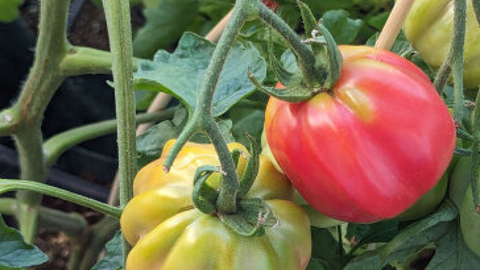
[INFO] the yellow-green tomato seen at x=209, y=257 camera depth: 435 millimeters
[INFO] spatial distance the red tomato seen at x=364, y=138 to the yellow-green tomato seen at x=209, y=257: 76 millimeters
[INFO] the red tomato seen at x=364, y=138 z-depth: 427 millimeters
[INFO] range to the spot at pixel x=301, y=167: 440 millimeters
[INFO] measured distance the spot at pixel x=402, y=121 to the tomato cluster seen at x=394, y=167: 18 millimeters
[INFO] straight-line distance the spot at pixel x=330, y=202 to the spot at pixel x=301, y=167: 18 millimeters
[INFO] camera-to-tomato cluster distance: 432 millimeters
